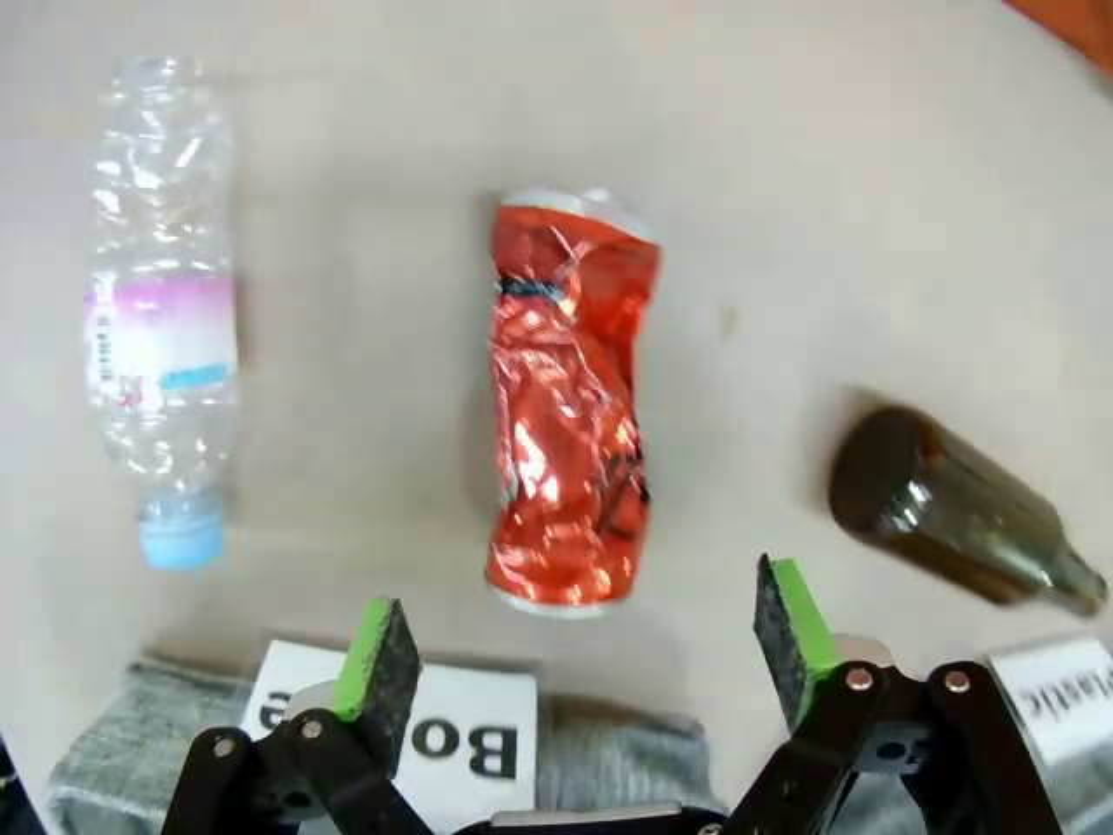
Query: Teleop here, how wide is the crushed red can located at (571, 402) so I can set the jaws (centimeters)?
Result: Close to 4.2 centimeters.
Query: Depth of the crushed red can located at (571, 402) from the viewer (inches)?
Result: I'd estimate 7.3 inches.
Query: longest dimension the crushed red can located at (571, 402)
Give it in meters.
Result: I'd put the crushed red can located at (571, 402) at 0.123 meters.
